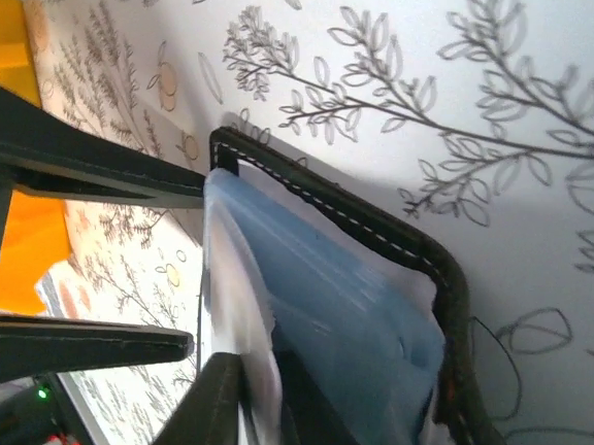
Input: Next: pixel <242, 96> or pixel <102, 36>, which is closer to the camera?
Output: Pixel <242, 96>
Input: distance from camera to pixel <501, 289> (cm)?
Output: ~6.9 centimeters
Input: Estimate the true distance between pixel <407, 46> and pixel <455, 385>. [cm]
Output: ~5.3 centimeters
